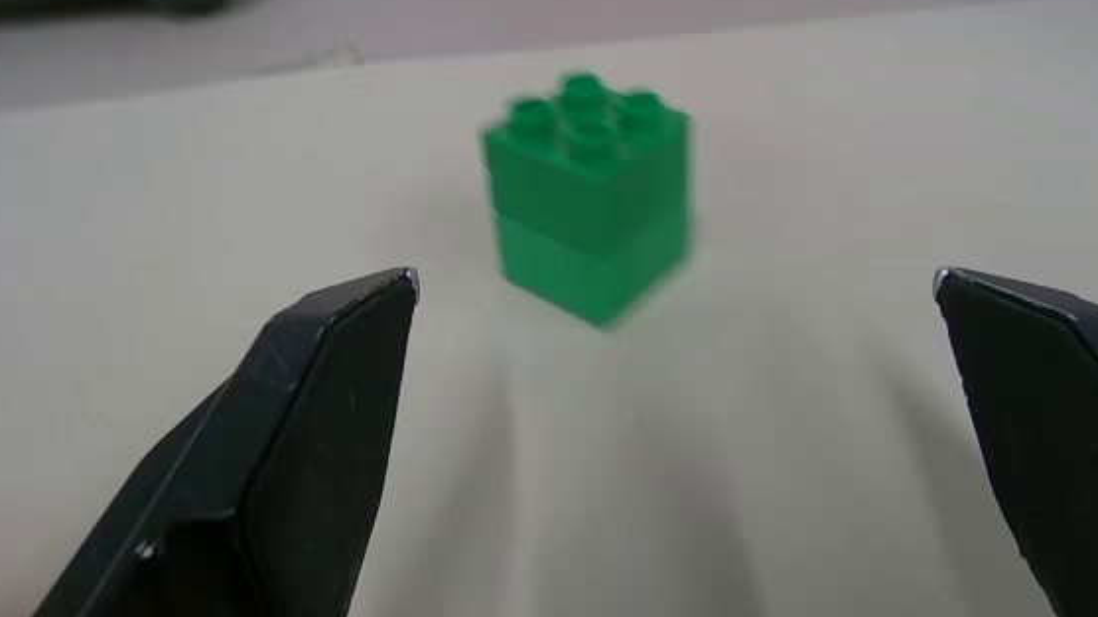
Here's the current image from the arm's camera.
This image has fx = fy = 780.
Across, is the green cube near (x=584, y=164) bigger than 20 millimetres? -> yes
